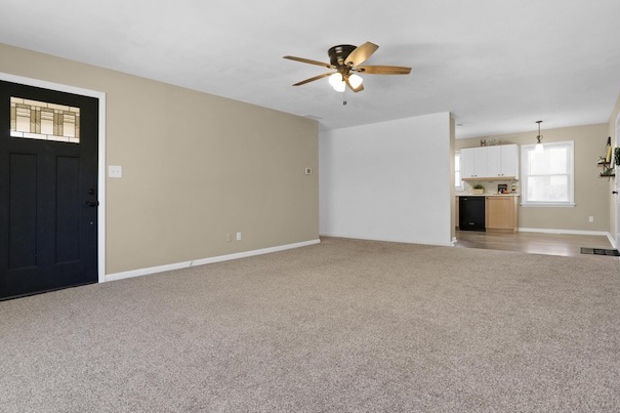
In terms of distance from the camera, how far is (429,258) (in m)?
5.12

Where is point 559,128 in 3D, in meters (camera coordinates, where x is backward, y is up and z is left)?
(-7.86, 1.74, -5.56)

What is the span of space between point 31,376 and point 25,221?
225 cm

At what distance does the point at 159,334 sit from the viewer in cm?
245

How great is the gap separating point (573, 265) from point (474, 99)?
271 cm

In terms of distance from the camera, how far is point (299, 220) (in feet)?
21.4

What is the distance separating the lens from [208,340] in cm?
233

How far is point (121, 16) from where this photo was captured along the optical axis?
9.51 feet

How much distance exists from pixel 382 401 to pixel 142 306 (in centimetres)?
228

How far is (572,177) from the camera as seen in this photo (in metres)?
7.85

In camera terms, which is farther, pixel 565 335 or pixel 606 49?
pixel 606 49

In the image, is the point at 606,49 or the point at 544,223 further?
the point at 544,223

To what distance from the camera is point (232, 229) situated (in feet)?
17.6

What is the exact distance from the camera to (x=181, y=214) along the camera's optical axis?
15.7 ft

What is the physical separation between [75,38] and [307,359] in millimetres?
3475

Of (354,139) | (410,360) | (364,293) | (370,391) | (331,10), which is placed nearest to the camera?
(370,391)

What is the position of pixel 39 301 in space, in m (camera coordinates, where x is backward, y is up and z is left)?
(-3.27, -0.87, 2.47)

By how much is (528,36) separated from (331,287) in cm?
302

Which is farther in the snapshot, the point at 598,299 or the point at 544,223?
the point at 544,223

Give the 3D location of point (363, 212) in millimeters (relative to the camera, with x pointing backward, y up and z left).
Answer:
(-7517, -130, -1130)

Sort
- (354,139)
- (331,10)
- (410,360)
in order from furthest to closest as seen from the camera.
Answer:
(354,139)
(331,10)
(410,360)

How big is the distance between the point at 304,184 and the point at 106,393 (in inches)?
203

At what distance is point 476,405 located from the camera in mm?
1575
